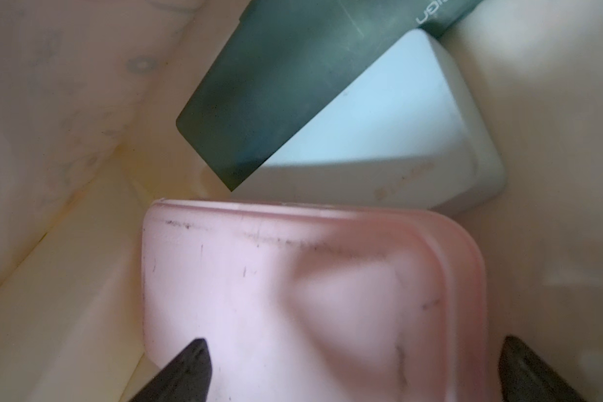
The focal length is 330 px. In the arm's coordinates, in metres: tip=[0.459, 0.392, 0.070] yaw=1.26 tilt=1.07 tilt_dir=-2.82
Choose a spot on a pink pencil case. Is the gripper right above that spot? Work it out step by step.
Pink pencil case: pixel (303, 308)
Going straight down, the gripper lands at: (352, 360)
Offset right in the image ≈ -0.007 m
Offset up in the image ≈ 0.013 m
Image right, in the arm's axes = (cos(yaw), sin(yaw)) = (cos(1.26), sin(1.26)) = (0.306, 0.952)
Image up, in the arm's axes = (-sin(yaw), cos(yaw)) = (-0.952, 0.306)
Move = offset right × image right + offset up × image up = -0.007 × (0.306, 0.952) + 0.013 × (-0.952, 0.306) = (-0.015, -0.003) m
Goal = tip + move = (0.459, 0.392) + (-0.015, -0.003) = (0.444, 0.389) m
Length of the move = √((-0.015)² + (-0.003)²) = 0.015 m
Lined up (within 0.02 m)? 0.015 < 0.02, so yes
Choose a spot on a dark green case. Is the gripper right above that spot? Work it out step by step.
Dark green case: pixel (333, 37)
Going straight down, the gripper lands at: (352, 360)
Offset right in the image ≈ -0.009 m
Offset up in the image ≈ 0.110 m
Image right, in the arm's axes = (cos(yaw), sin(yaw)) = (cos(1.26), sin(1.26)) = (0.306, 0.952)
Image up, in the arm's axes = (-sin(yaw), cos(yaw)) = (-0.952, 0.306)
Move = offset right × image right + offset up × image up = -0.009 × (0.306, 0.952) + 0.110 × (-0.952, 0.306) = (-0.107, 0.025) m
Goal = tip + move = (0.459, 0.392) + (-0.107, 0.025) = (0.352, 0.417) m
Length of the move = √((-0.107)² + 0.025²) = 0.110 m
Lined up (within 0.02 m)? 0.110 ≥ 0.02, so no
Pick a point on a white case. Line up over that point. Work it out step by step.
White case: pixel (388, 129)
Going straight down, the gripper lands at: (352, 360)
Offset right in the image ≈ 0.006 m
Offset up in the image ≈ 0.071 m
Image right, in the arm's axes = (cos(yaw), sin(yaw)) = (cos(1.26), sin(1.26)) = (0.306, 0.952)
Image up, in the arm's axes = (-sin(yaw), cos(yaw)) = (-0.952, 0.306)
Move = offset right × image right + offset up × image up = 0.006 × (0.306, 0.952) + 0.071 × (-0.952, 0.306) = (-0.066, 0.027) m
Goal = tip + move = (0.459, 0.392) + (-0.066, 0.027) = (0.393, 0.419) m
Length of the move = √((-0.066)² + 0.027²) = 0.071 m
Lined up already (within 0.02 m)? 0.071 ≥ 0.02, so no
